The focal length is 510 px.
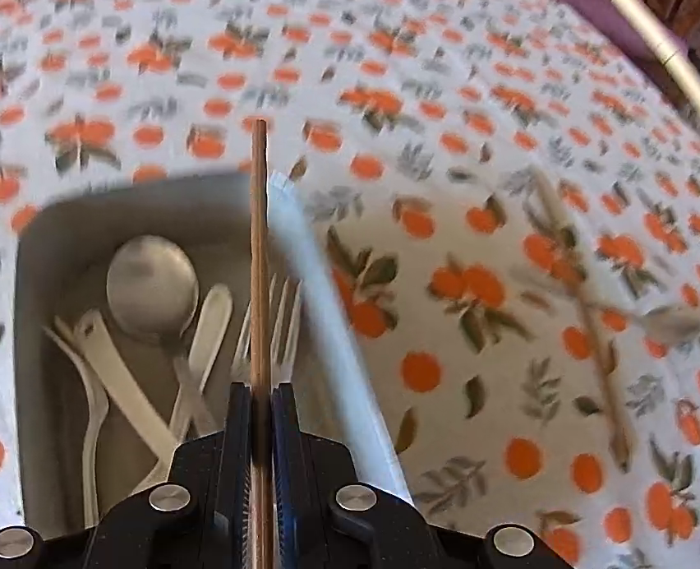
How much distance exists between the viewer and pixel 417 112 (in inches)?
14.10

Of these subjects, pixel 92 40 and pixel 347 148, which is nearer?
pixel 347 148

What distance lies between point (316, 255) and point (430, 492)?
0.114m

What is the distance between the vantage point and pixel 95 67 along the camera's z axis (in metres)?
0.326

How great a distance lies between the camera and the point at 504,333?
0.862 feet

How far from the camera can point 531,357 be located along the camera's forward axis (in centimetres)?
25.8

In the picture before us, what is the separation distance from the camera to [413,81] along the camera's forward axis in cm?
38.1

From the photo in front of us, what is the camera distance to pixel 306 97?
343mm

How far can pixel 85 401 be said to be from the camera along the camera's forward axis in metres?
0.194

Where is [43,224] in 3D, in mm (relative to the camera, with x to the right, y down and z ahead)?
(-129, -25, 185)

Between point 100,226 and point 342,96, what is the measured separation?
210mm

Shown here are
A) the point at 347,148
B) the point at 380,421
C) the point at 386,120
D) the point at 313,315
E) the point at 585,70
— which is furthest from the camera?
the point at 585,70

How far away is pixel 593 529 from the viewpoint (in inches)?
8.28

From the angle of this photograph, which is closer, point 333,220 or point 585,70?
point 333,220

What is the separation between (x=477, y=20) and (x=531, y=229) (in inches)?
11.94

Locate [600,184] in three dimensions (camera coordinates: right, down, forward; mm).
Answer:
(201, -76, 360)

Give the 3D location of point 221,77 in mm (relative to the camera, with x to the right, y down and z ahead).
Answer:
(-90, -152, 339)

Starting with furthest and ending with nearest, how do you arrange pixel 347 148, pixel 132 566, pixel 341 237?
pixel 347 148, pixel 341 237, pixel 132 566

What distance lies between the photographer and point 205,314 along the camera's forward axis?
0.225m

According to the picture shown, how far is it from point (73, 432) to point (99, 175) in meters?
0.157

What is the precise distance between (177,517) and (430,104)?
35.5 cm

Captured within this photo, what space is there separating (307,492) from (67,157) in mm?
277

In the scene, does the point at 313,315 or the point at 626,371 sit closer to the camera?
the point at 313,315
